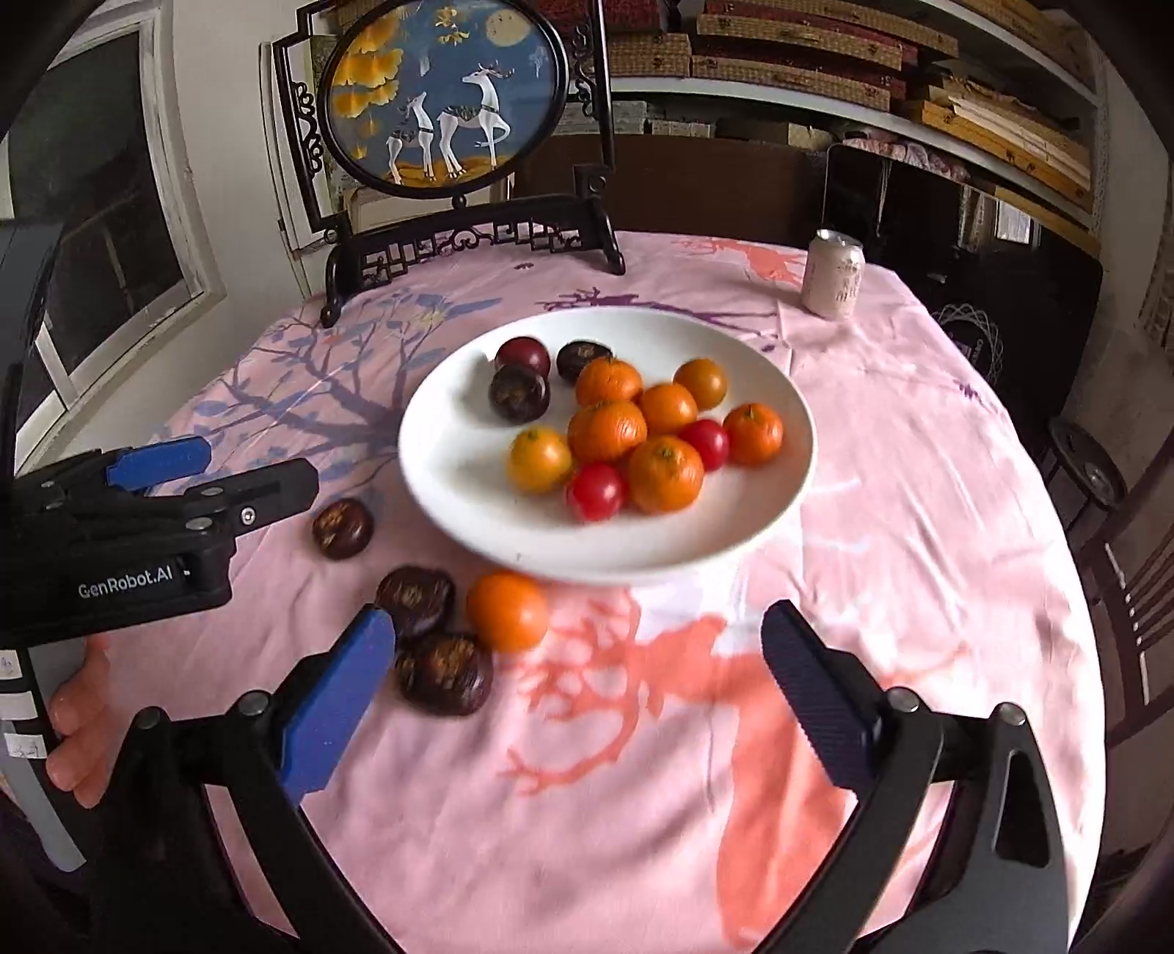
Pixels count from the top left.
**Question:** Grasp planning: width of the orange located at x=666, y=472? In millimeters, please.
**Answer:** Somewhere near 39 mm.

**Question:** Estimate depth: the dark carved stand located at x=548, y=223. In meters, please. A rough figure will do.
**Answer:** 0.52 m or so.

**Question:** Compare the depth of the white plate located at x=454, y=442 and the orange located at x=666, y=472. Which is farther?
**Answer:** I'd go with the white plate.

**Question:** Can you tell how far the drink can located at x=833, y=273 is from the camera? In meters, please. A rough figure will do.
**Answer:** I'd estimate 0.38 m.

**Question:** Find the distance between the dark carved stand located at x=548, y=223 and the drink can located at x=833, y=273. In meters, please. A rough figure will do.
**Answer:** It's about 0.36 m.

